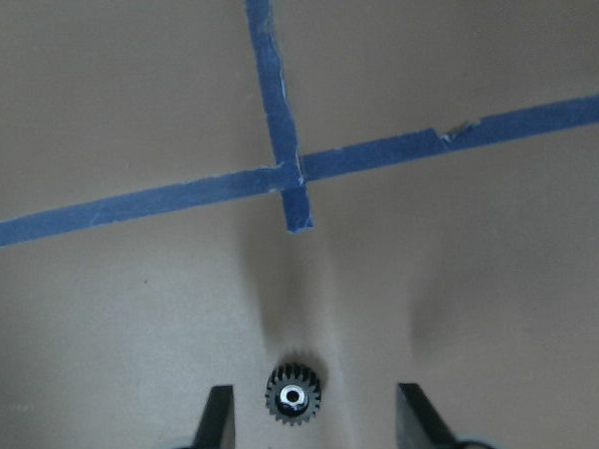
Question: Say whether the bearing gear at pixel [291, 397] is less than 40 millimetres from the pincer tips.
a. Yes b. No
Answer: a

